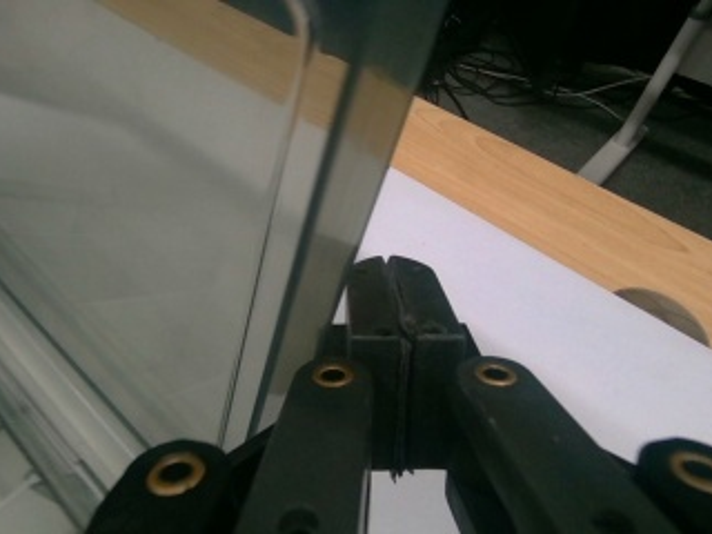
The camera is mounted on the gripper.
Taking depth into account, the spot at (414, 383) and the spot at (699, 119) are 200.5 cm apart.
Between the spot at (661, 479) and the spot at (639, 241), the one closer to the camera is the spot at (661, 479).
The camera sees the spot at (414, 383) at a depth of 7.8 cm.
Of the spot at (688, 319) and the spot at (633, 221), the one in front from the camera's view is the spot at (688, 319).
